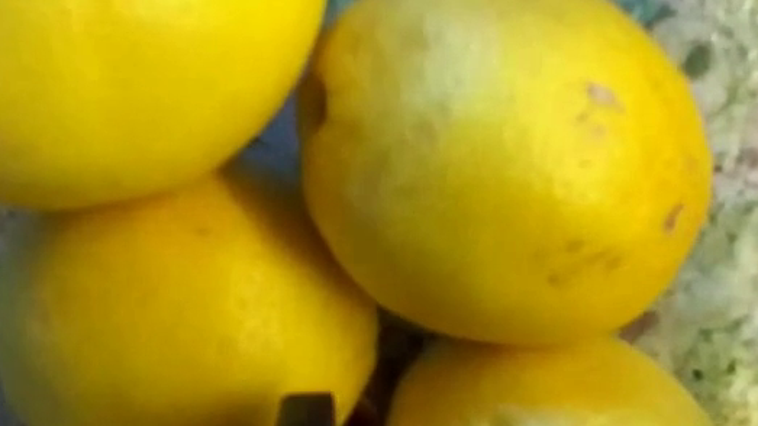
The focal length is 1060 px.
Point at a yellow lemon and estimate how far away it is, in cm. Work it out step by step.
Position in the image: (503, 136)
Endpoints: (303, 150), (709, 150)
Size in the image = 709 - 303 = 406 px
True size: about 6.0 cm
Depth = focal length * true size / size in the image = 1060 * 6.0 / 406 = 15.7 cm
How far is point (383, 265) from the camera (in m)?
0.158
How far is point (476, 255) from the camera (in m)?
0.150
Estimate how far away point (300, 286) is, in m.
0.164
